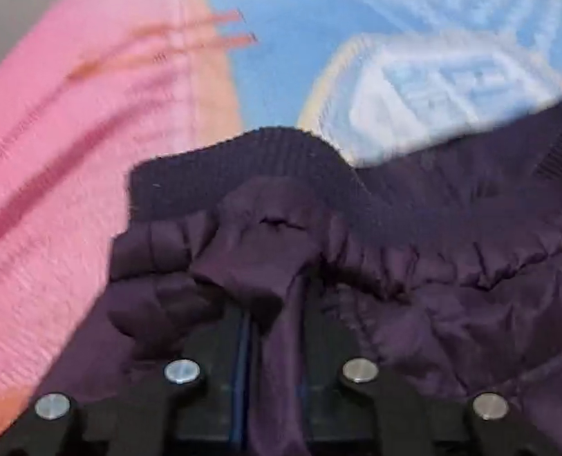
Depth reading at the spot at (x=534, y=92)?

About 0.413 meters

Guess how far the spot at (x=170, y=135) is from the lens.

About 0.387 meters

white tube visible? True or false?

False

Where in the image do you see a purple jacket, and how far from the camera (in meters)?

(x=525, y=299), 0.206 meters

